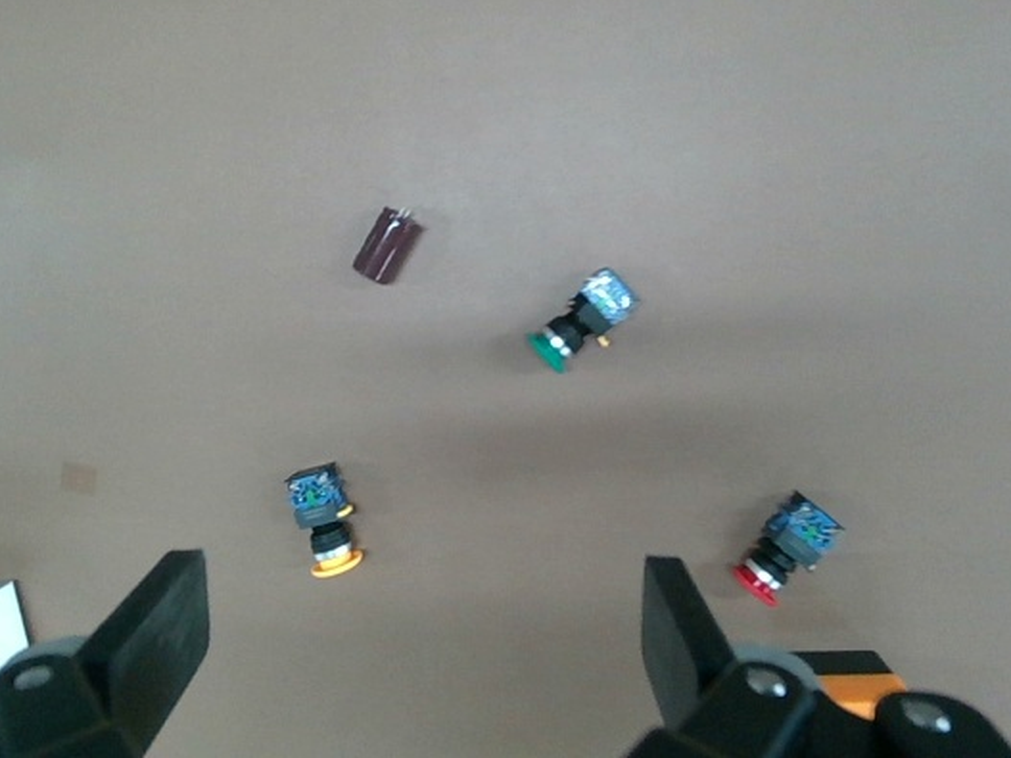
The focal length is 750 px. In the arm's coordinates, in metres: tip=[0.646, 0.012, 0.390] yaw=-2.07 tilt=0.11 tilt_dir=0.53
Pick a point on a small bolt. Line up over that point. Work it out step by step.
Small bolt: pixel (925, 714)
Spot straight below the gripper: (512, 350)
Gap right in the picture ≈ 0.075 m
Gap up in the picture ≈ 0.009 m (measured in the arm's xy plane; from this camera angle, the point appears below the landing spot)
Picture right, in the arm's axes = (cos(yaw), sin(yaw)) = (cos(-2.07), sin(-2.07)) = (-0.479, -0.878)
Picture up, in the arm's axes = (-sin(yaw), cos(yaw)) = (0.878, -0.479)
Move = gap right * picture right + gap up * picture up = 0.075 * (-0.479, -0.878) + 0.009 * (0.878, -0.479) = (-0.028, -0.070) m
Target = tip + move = (0.646, 0.012) + (-0.028, -0.070) = (0.618, -0.058) m
Distance to move = sqrt((-0.028)^2 + (-0.070)^2) = 0.075 m
Lined up to begin with (within 0.02 m)? 0.075 >= 0.02, so no
